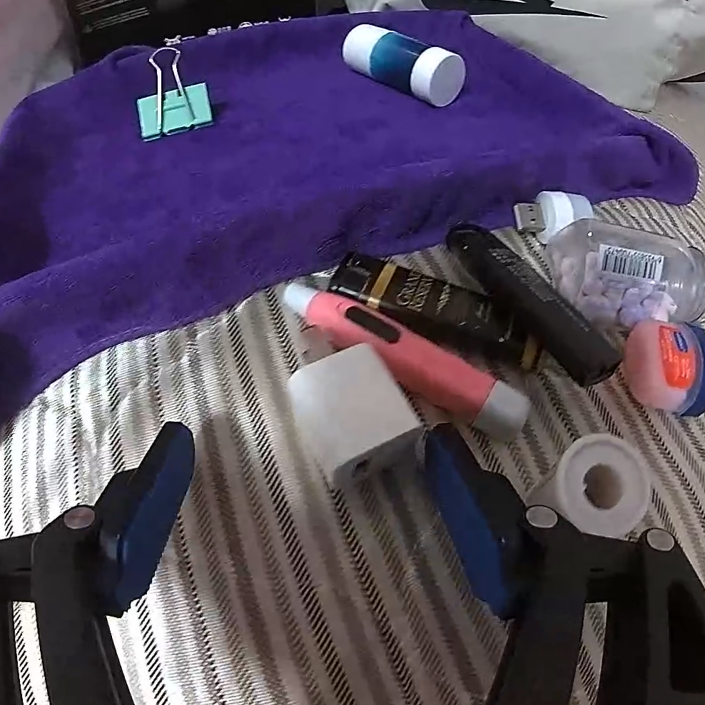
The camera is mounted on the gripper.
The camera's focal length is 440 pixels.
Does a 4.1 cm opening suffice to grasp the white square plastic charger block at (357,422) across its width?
yes
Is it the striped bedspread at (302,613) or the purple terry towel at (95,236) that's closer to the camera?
the striped bedspread
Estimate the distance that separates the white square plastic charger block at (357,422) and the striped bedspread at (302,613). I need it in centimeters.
about 5.5 cm
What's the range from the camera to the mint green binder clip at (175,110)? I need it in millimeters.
about 223 mm
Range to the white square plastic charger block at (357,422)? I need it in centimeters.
about 10.4 cm
